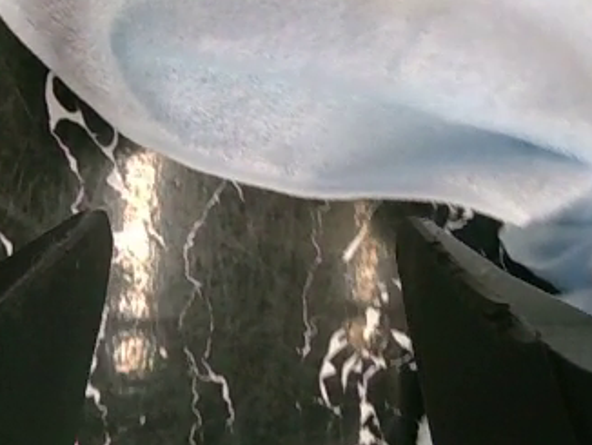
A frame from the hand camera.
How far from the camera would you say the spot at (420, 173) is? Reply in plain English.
That's 287 millimetres.

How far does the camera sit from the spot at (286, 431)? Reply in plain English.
321 millimetres from the camera.

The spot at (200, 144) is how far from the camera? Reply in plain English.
About 257 millimetres.

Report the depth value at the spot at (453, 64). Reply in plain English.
Depth: 271 millimetres.

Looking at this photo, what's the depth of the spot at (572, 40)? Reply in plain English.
Roughly 299 millimetres.

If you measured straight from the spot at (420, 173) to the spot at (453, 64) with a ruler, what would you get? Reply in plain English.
I get 45 millimetres.

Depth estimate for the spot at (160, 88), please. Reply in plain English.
Maybe 250 millimetres.

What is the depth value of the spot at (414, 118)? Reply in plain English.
279 millimetres, roughly.

